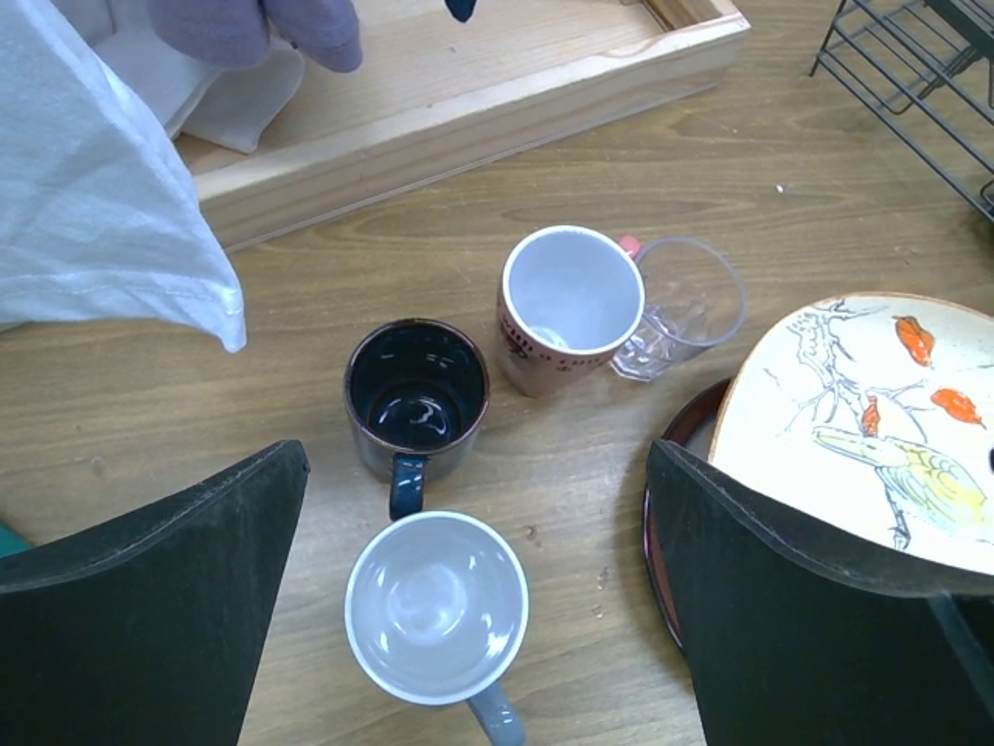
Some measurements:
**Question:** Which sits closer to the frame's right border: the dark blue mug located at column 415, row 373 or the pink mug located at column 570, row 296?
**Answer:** The pink mug.

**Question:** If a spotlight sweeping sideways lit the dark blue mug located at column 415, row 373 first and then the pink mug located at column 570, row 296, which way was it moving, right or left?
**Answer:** Right.

